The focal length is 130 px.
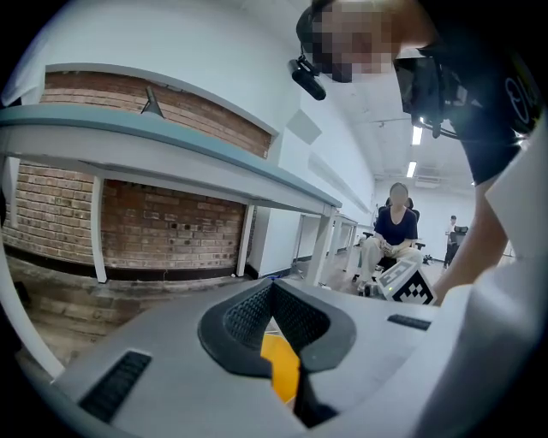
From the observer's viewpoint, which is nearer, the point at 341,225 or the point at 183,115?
the point at 183,115

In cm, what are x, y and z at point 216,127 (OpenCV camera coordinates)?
(-43.3, -69.0, 84.1)

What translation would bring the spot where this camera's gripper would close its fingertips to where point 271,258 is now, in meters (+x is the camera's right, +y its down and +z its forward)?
(-0.018, 0.334, 1.012)

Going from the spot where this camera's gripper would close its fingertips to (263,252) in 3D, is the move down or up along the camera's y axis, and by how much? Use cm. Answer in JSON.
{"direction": "down", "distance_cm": 25.9}

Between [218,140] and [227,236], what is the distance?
94.9 cm

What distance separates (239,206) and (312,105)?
124.0 centimetres

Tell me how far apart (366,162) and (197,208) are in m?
4.471

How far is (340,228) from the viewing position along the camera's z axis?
1.164 metres

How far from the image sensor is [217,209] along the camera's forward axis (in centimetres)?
95.5

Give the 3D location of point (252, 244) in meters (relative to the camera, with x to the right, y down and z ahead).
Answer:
(-0.186, 0.266, 1.176)

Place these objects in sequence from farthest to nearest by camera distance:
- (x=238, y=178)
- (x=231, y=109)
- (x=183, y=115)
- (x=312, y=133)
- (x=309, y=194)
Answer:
(x=312, y=133) > (x=231, y=109) > (x=183, y=115) > (x=309, y=194) > (x=238, y=178)

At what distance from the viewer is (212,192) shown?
0.864 metres

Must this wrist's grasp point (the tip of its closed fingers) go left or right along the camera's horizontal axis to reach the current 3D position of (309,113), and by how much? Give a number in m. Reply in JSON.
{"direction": "right", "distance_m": 0.345}

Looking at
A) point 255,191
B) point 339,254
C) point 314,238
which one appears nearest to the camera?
point 255,191

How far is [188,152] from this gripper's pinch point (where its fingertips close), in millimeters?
220

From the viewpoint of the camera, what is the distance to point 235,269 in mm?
1104

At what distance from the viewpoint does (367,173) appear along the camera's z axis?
3.482m

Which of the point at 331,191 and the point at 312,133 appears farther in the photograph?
the point at 331,191

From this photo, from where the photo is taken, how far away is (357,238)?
411.0cm

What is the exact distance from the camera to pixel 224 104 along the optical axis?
0.772m

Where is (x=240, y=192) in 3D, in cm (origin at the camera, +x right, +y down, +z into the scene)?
(-6.7, -5.0, 26.4)

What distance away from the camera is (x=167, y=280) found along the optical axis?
28.99 inches

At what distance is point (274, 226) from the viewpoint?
1100 millimetres

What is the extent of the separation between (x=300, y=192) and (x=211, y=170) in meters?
0.247

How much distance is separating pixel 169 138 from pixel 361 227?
9.388ft

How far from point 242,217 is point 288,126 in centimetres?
95.0

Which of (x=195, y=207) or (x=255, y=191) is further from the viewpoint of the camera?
(x=195, y=207)
